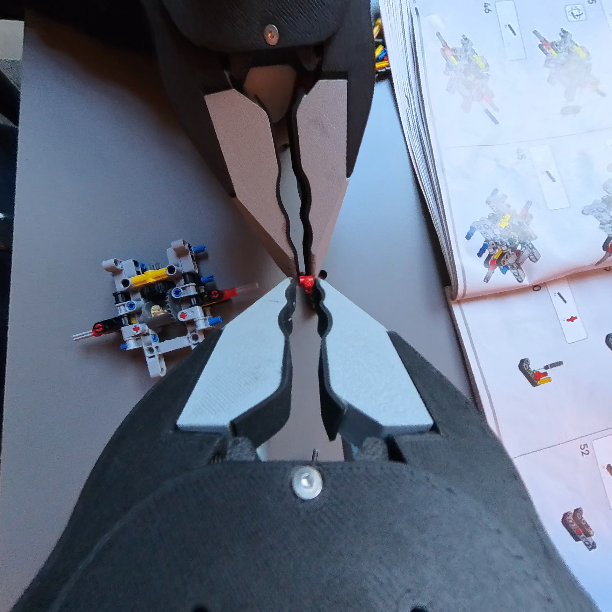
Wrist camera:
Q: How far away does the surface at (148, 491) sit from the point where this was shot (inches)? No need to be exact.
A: 2 in, roughly.
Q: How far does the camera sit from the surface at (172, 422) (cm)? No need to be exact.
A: It's roughly 6 cm from the lens.
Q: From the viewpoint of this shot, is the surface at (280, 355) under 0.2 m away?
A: Yes.
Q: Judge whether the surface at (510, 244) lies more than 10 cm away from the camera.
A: Yes.
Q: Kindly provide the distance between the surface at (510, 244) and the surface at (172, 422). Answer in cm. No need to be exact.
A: Looks like 24 cm.
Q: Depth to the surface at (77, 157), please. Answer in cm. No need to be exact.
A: Roughly 20 cm from the viewpoint.
